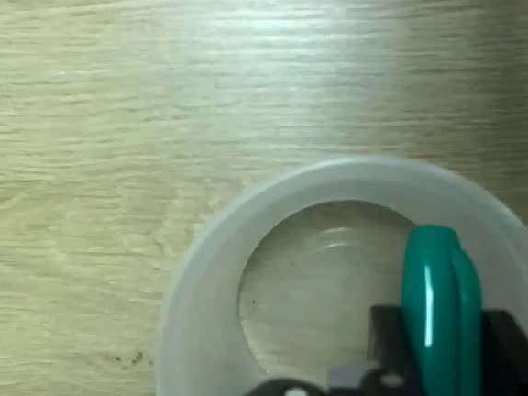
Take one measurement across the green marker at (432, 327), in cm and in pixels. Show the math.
True size ≈ 1.8 cm
Endpoints: (406, 328), (480, 327)
Size in pixels = √((480 - 406)² + (328 - 327)²) = 74 px
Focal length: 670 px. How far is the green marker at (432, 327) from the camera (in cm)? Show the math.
Distance from the camera = focal length · true size / size in pixels = 670 · 1.8 / 74 = 16.3 cm
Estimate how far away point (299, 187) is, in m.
0.206
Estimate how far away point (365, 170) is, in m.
0.196
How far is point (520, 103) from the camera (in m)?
0.255
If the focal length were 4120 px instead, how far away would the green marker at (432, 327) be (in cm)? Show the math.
Distance from the camera = focal length · true size / size in pixels = 4120 · 1.8 / 74 = 100.2 cm
